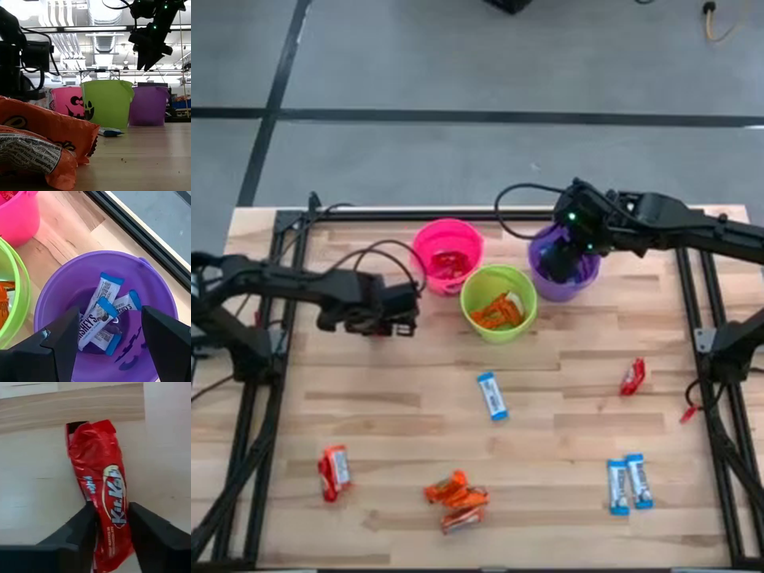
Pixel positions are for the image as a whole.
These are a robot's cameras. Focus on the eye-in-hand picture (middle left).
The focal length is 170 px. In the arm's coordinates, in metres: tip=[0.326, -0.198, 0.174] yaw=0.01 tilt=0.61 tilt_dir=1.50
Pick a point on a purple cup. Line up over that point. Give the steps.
Purple cup: pixel (142, 289)
Spot straight below the gripper: (100, 323)
Offset right in the image ≈ 0.053 m
Offset up in the image ≈ 0.042 m
Image right, in the arm's axes = (cos(yaw), sin(yaw)) = (cos(0.01), sin(0.01)) = (1.000, 0.010)
Image up, in the arm's axes = (-sin(yaw), cos(yaw)) = (-0.010, 1.000)
Move = offset right × image right + offset up × image up = 0.053 × (1.000, 0.010) + 0.042 × (-0.010, 1.000) = (0.053, 0.043) m
Target = tip + move = (0.326, -0.198) + (0.053, 0.043) = (0.379, -0.155) m
Length of the move = √(0.053² + 0.043²) = 0.068 m
Lined up before moving (within 0.02 m)? 0.068 ≥ 0.02, so no
